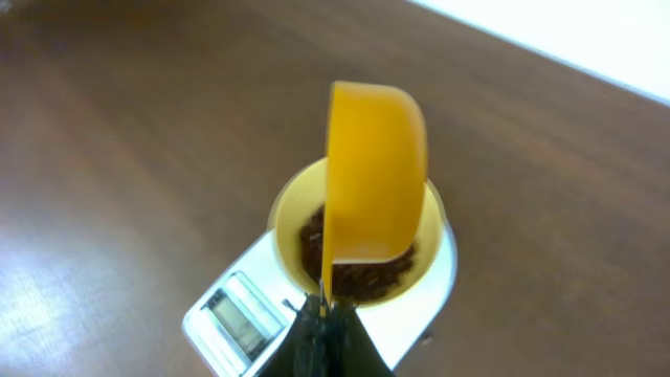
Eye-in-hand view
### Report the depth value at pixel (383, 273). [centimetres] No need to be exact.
I'd say 25 centimetres.

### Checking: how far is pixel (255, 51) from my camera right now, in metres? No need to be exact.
Roughly 0.48 metres.

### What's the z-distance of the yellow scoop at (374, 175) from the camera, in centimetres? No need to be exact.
I'd estimate 11 centimetres.

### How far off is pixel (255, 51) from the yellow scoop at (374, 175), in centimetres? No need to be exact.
Roughly 44 centimetres in a straight line.

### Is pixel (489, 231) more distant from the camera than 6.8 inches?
Yes

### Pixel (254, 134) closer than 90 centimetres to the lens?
Yes

